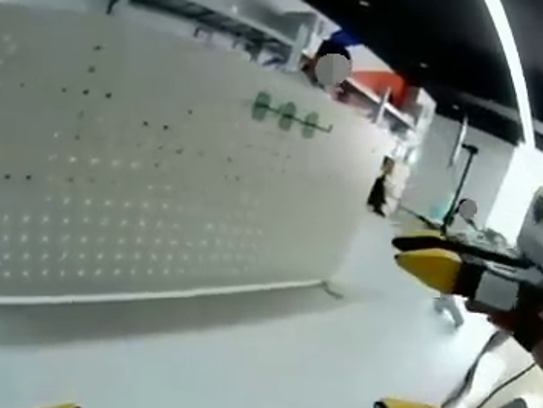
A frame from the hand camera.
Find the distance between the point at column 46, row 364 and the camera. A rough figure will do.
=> 26 cm
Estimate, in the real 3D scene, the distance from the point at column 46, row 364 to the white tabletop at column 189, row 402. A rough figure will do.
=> 17 cm
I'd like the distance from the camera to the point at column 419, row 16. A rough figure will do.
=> 273 cm
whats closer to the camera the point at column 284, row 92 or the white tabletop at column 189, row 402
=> the white tabletop at column 189, row 402
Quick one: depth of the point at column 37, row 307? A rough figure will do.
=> 33 cm
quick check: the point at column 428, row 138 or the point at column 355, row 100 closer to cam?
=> the point at column 355, row 100
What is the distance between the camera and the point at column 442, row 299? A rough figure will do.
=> 85 cm
